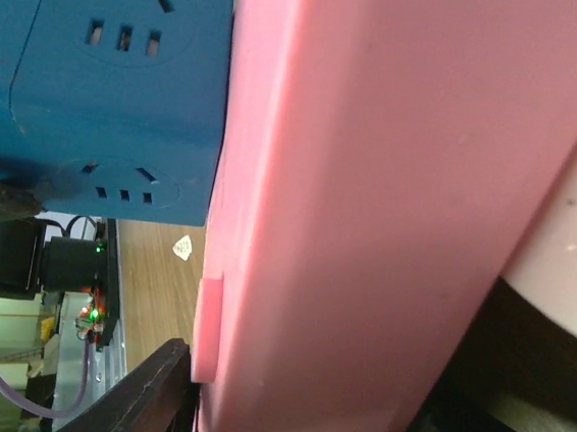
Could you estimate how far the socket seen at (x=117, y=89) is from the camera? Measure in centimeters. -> approx. 8.7 centimeters
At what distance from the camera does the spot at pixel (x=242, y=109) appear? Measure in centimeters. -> approx. 6.4 centimeters
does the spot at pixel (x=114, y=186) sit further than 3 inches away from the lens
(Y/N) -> Y
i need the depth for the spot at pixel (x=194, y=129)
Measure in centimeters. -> approx. 9.1 centimeters
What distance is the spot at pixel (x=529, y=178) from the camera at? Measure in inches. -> approx. 1.6 inches
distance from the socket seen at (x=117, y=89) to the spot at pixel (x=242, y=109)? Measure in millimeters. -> approx. 39 millimeters
